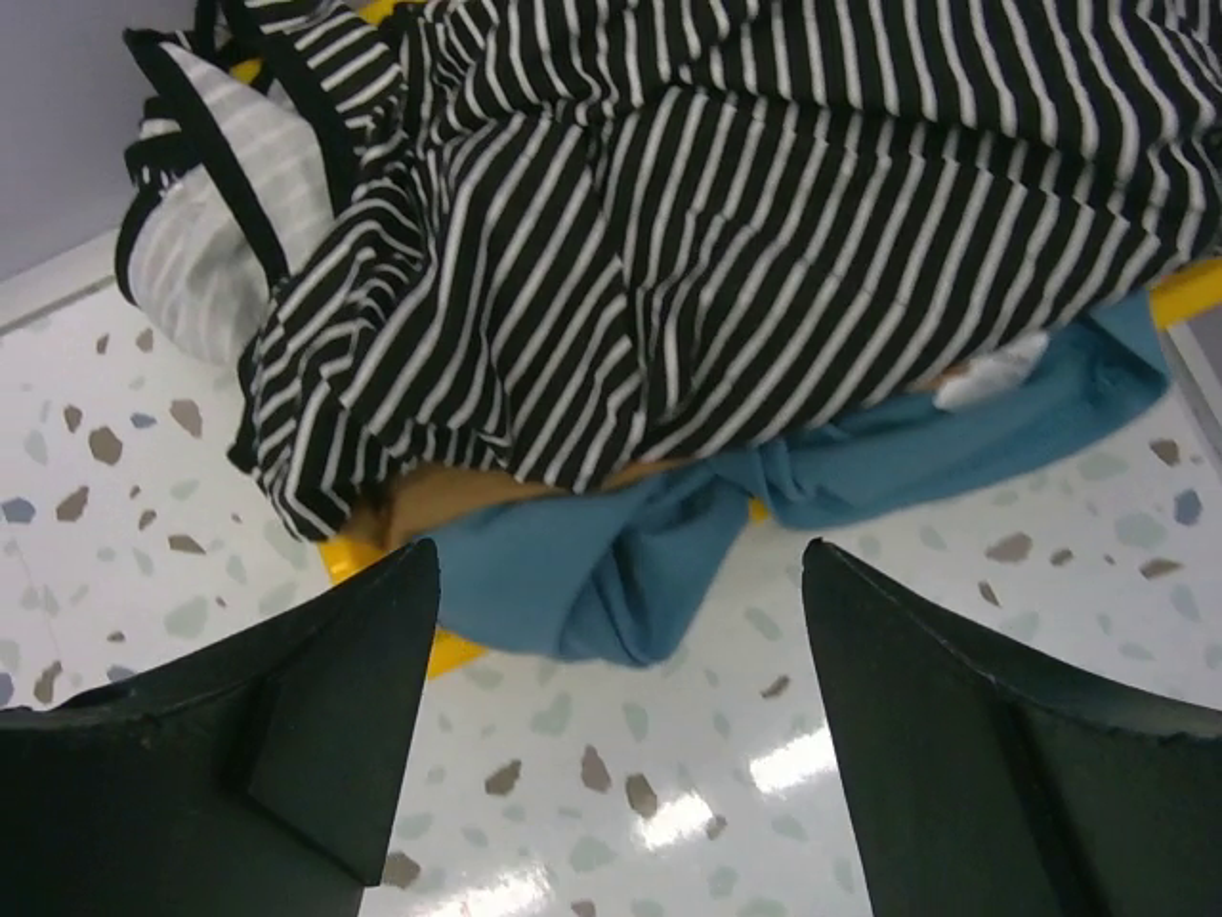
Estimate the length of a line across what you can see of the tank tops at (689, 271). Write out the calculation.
Actual size ≈ 35.8 cm
Opposite edges: (117, 271), (1165, 271)
Size in the image = 1165 − 117 = 1048 px
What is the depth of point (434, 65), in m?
0.25
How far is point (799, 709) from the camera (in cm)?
32.7
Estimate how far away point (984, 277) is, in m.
0.21
